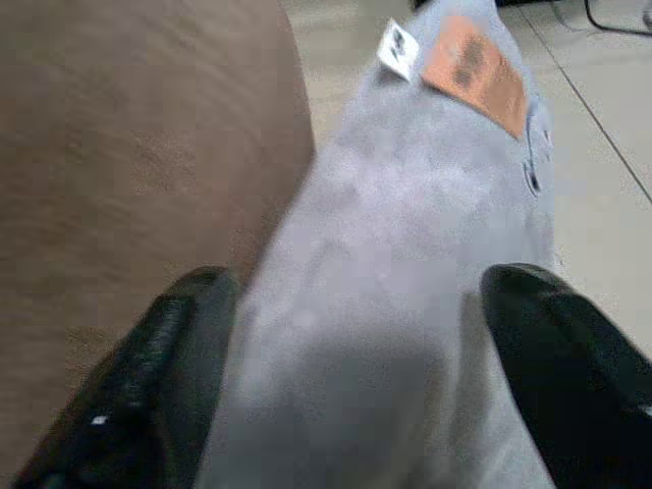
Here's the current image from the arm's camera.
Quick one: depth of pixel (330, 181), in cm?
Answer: 14.7 cm
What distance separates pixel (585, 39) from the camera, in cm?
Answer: 67.9 cm
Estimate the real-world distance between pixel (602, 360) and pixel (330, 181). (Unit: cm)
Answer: 10.1 cm
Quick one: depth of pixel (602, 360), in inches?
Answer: 2.5 in
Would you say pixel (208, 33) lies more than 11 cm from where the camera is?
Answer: yes
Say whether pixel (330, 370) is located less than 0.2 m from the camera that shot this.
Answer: yes
